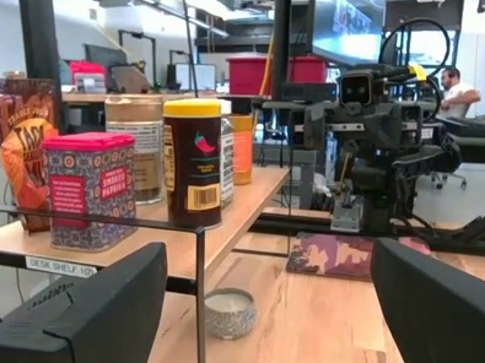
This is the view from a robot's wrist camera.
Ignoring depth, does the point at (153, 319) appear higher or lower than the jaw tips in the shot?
Lower.
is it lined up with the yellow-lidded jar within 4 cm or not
No.
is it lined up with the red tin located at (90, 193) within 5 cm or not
No.
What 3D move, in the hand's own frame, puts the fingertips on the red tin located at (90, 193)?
11.4 cm to the left, 4.2 cm down and 16.5 cm forward.
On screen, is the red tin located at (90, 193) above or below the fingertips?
Above.
